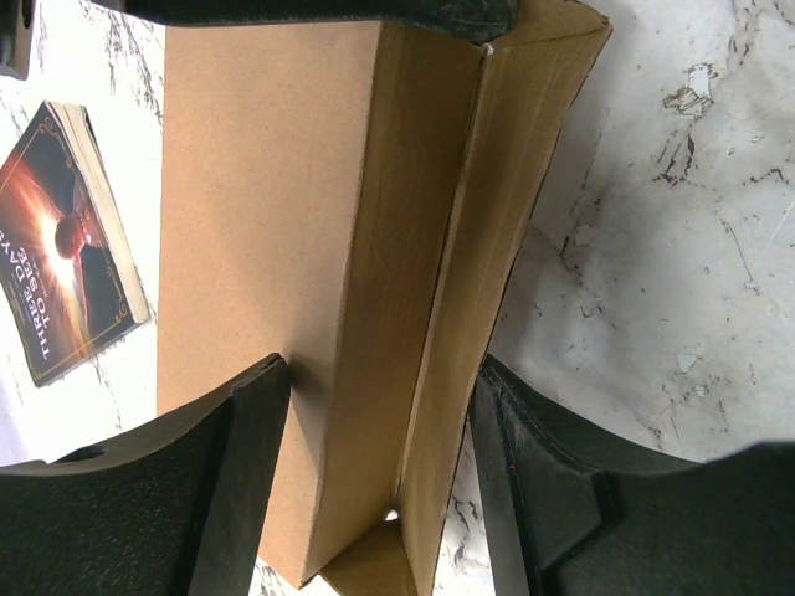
How far the fingers are from the dark book seen at [70, 282] in cm? Round it. Say it as you would aloud.

twenty-nine centimetres

whats the distance to the box seen at [354, 167] from the gripper fingers
Measure in cm. Round it. Say it as you would aloud.

six centimetres

